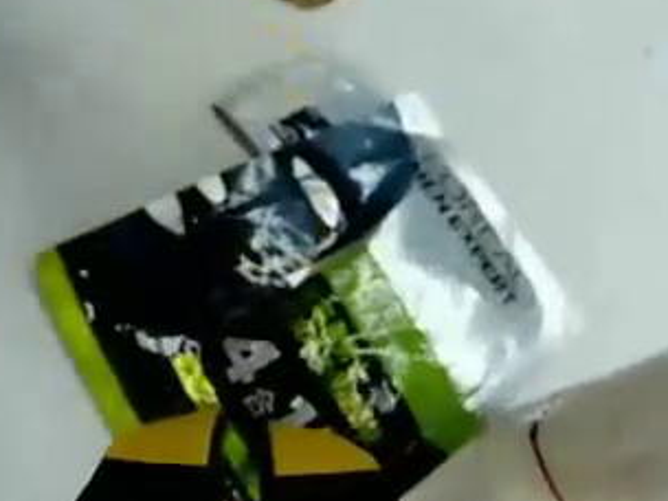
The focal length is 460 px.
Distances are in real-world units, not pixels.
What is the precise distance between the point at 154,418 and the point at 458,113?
6.92 inches

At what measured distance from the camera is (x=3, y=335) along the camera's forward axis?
111 mm

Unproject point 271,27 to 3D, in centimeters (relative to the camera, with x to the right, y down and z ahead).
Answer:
(-2.6, -10.2, 19.6)

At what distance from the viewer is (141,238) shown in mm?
134

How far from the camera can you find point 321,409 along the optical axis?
129mm

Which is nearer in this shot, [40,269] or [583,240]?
[40,269]

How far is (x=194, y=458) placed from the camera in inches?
3.39

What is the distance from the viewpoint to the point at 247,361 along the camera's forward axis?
0.129 meters

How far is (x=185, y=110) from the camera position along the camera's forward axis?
0.162 m

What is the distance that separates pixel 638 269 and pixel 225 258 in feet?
0.651

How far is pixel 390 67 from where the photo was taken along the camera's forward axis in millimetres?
205

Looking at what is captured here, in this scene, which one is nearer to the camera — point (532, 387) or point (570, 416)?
point (570, 416)

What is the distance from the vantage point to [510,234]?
0.179m

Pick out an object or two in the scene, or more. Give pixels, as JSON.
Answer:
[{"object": "clear silver packet", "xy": [392, 203]}]

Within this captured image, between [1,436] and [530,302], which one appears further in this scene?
[530,302]

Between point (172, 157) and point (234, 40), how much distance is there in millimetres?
70

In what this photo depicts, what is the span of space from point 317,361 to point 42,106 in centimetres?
13.6

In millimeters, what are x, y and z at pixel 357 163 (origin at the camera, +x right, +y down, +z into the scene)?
(9, -32, 170)
